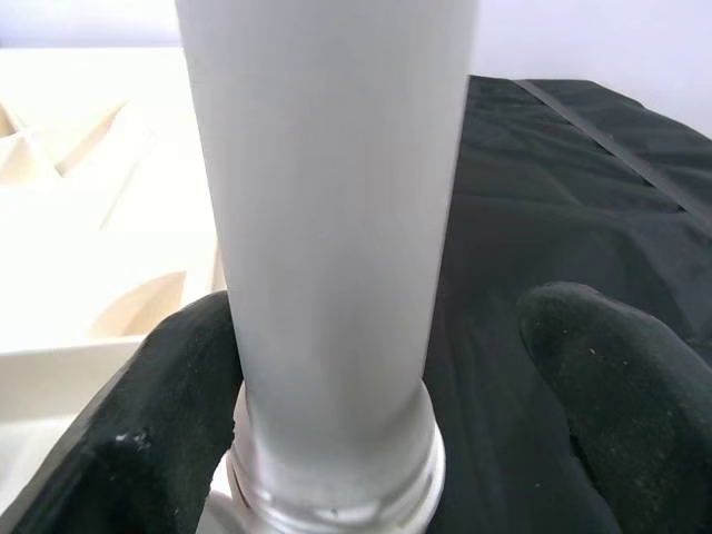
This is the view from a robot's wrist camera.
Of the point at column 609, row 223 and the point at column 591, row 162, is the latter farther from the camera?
Yes
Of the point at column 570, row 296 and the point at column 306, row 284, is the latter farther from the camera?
No
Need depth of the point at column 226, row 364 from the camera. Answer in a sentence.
The point at column 226, row 364 sits 3.2 inches from the camera.
